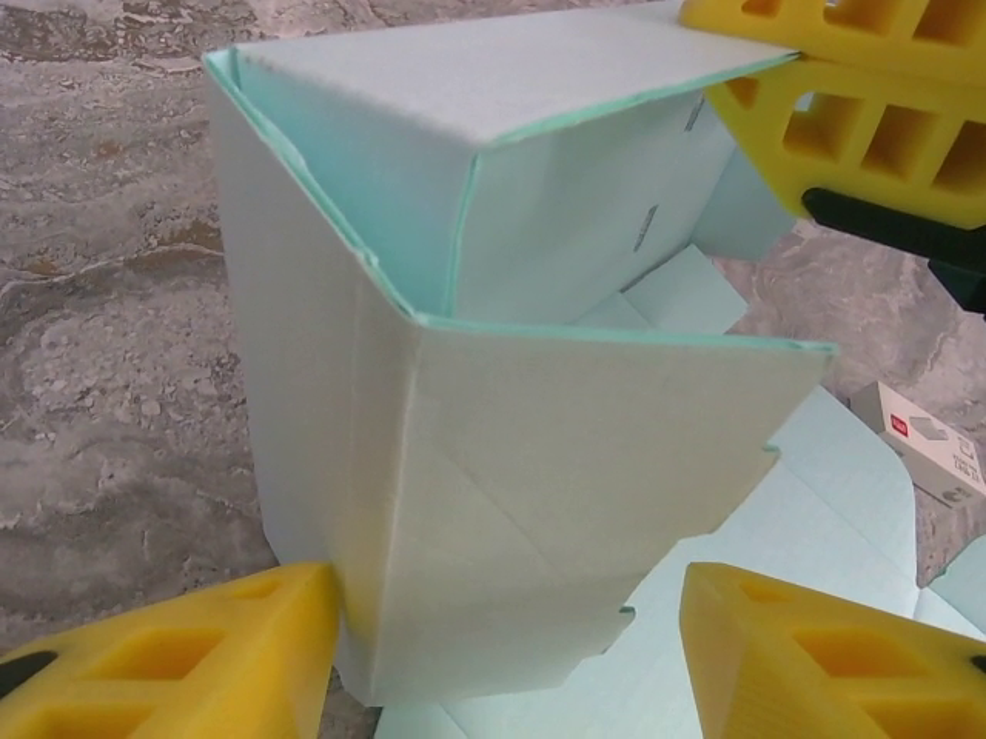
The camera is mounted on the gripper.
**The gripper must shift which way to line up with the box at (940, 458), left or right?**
Right.

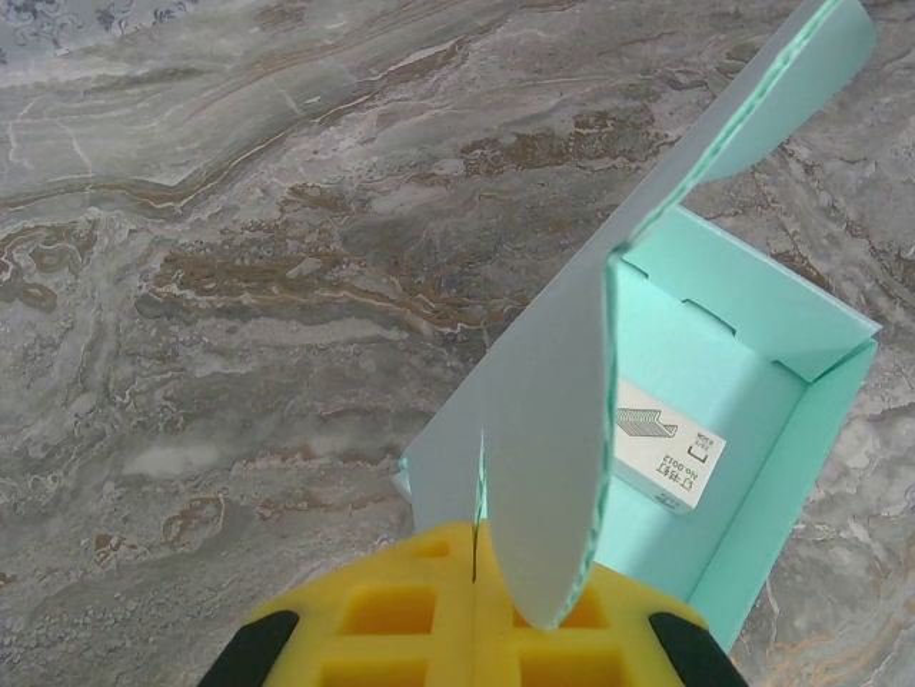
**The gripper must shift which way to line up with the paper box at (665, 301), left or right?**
Right.

